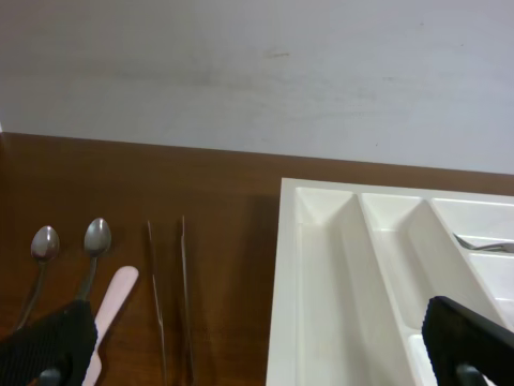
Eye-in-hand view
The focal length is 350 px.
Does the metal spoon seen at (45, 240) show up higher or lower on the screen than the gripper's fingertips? higher
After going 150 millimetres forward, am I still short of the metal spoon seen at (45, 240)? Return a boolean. true
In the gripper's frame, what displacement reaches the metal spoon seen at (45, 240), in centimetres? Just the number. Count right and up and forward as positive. [-22.8, -13.1, 23.2]
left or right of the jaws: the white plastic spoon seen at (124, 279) left
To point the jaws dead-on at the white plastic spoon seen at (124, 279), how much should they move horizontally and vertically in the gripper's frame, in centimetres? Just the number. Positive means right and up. [-13.3, -14.8]
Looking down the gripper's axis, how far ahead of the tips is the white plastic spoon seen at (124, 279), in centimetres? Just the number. 19.2
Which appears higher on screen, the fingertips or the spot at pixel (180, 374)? the fingertips
